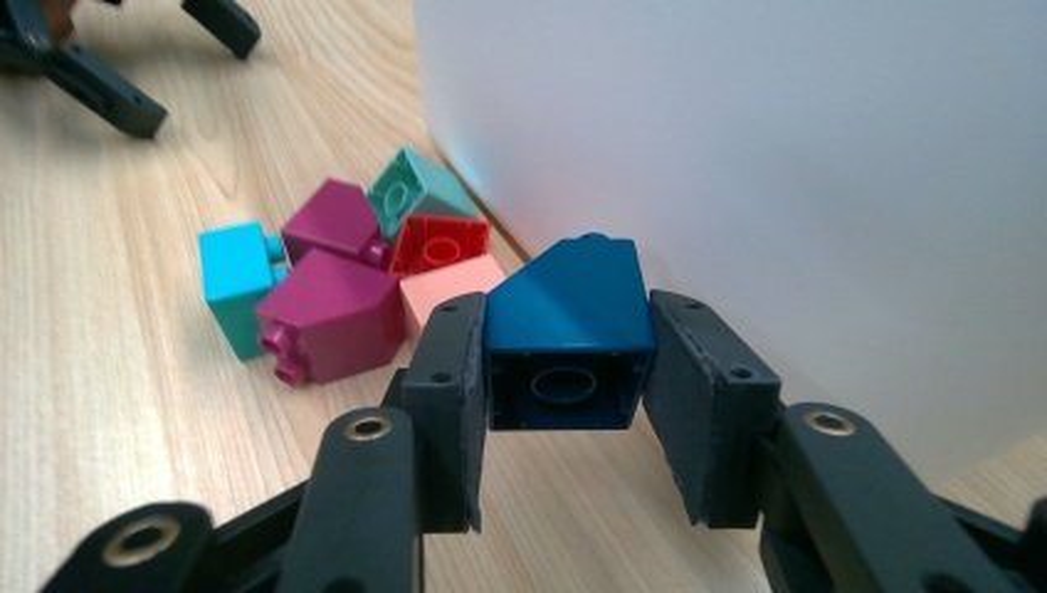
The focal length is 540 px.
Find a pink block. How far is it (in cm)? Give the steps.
Location: (332, 312)
Edges: (262, 326), (400, 301)
Size in the image = √((400 - 262)² + (326 - 301)²) = 140 px
True size ≈ 4.0 cm
Depth = focal length · true size / size in the image = 540 · 4.0 / 140 = 15.4 cm
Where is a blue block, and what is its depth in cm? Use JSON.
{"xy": [569, 327], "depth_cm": 9.6}
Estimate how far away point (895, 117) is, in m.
0.078
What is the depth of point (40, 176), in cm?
23.2
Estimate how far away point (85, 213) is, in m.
0.220
